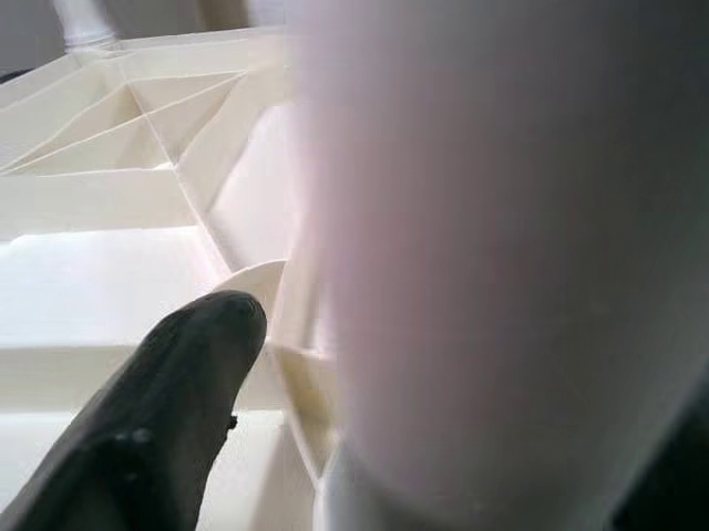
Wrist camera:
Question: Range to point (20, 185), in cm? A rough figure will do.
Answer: Around 19 cm

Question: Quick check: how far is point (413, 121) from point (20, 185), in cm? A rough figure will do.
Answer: Around 20 cm

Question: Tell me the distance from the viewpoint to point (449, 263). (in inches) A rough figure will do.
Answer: Around 2 in

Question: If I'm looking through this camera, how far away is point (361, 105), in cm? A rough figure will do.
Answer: Around 8 cm

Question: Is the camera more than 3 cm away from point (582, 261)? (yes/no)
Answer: Yes

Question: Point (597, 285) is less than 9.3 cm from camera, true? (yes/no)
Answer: Yes

